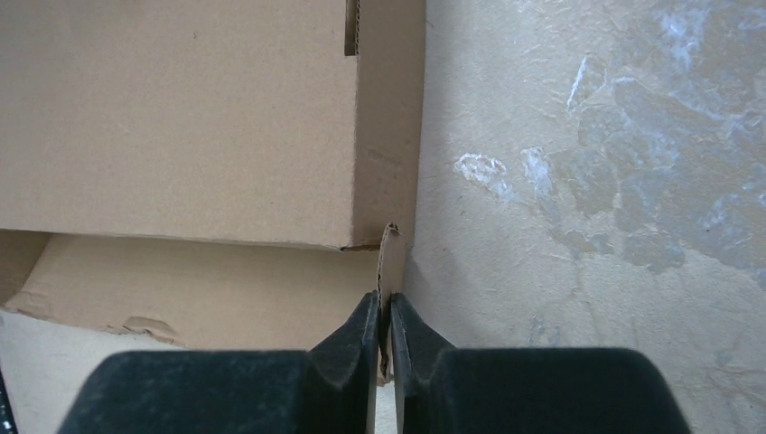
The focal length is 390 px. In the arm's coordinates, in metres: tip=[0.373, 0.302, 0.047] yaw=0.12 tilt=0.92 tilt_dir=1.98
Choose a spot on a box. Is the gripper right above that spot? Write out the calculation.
Box: pixel (211, 117)
Where the gripper would land: (411, 283)
Offset right in the picture ≈ -0.063 m
Offset up in the picture ≈ 0.067 m
Picture right, in the arm's axes = (cos(yaw), sin(yaw)) = (cos(0.12), sin(0.12)) = (0.993, 0.120)
Picture up, in the arm's axes = (-sin(yaw), cos(yaw)) = (-0.120, 0.993)
Move = offset right · picture right + offset up · picture up = -0.063 · (0.993, 0.120) + 0.067 · (-0.120, 0.993) = (-0.071, 0.059) m
New position = tip + move = (0.373, 0.302) + (-0.071, 0.059) = (0.302, 0.361) m
Distance to move = √((-0.071)² + 0.059²) = 0.092 m
Lined up (within 0.02 m)? 0.092 ≥ 0.02, so no
